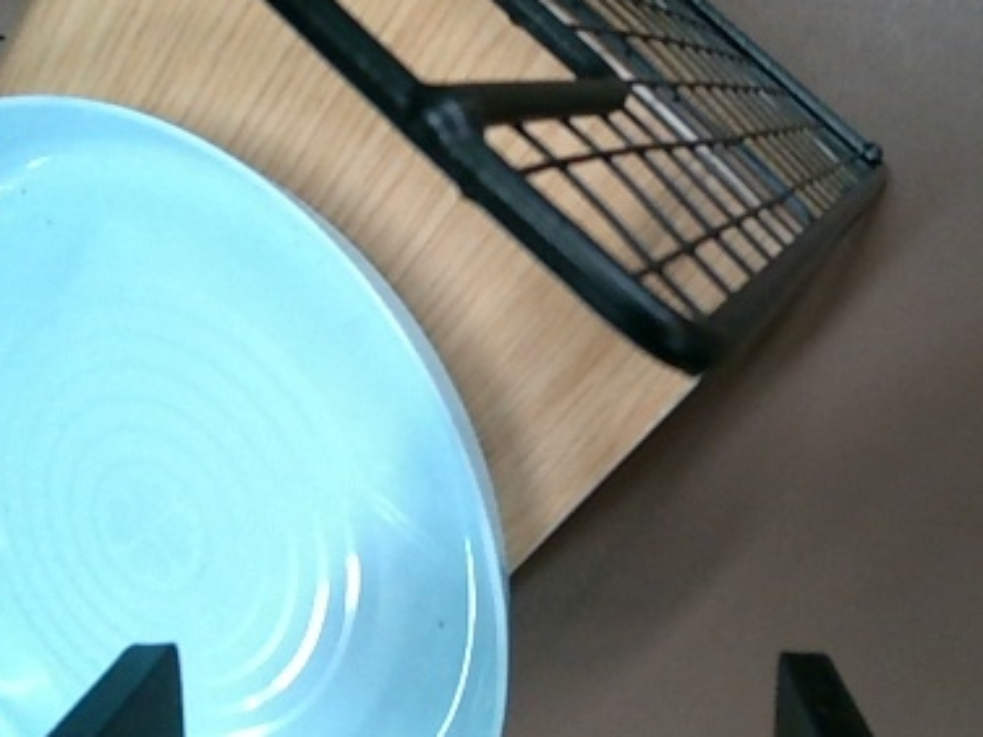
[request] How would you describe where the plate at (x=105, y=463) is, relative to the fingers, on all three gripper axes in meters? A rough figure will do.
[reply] It needs 0.09 m to the left, 0.02 m up and 0.06 m forward.
